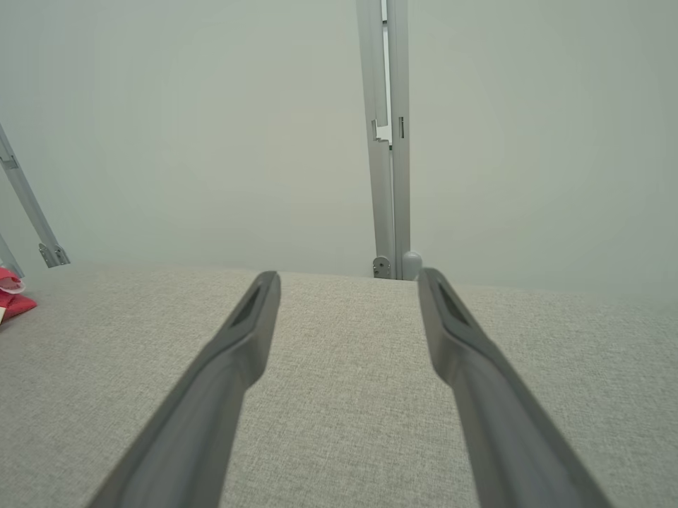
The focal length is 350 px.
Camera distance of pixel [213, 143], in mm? 703 millimetres from the camera.
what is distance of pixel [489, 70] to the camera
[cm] That's 52 centimetres.
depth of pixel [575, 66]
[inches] Close to 19 inches.
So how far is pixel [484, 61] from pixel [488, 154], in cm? roughly 14 centimetres
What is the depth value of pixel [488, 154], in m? 0.58 metres, roughly.
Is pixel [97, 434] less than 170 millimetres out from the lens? no
